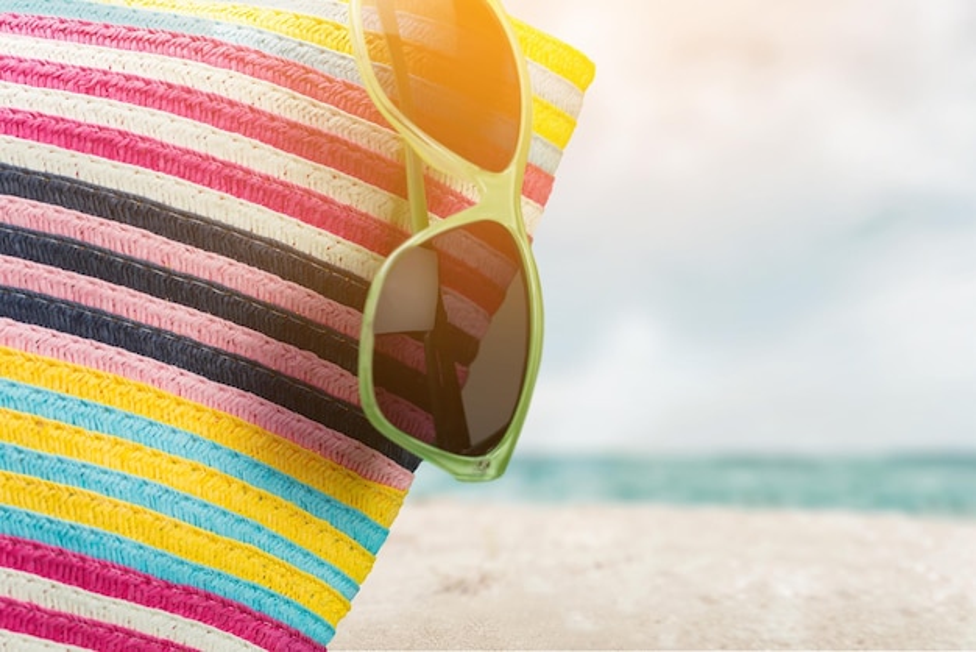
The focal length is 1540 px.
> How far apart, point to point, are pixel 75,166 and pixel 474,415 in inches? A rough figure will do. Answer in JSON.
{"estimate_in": 5}
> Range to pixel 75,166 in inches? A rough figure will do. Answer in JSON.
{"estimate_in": 16}
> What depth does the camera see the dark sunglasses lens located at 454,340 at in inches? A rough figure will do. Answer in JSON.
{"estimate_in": 15}
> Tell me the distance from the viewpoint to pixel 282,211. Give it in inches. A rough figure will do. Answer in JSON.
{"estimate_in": 15}
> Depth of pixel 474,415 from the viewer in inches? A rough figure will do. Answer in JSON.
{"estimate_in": 15}
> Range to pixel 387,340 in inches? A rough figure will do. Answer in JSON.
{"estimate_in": 15}
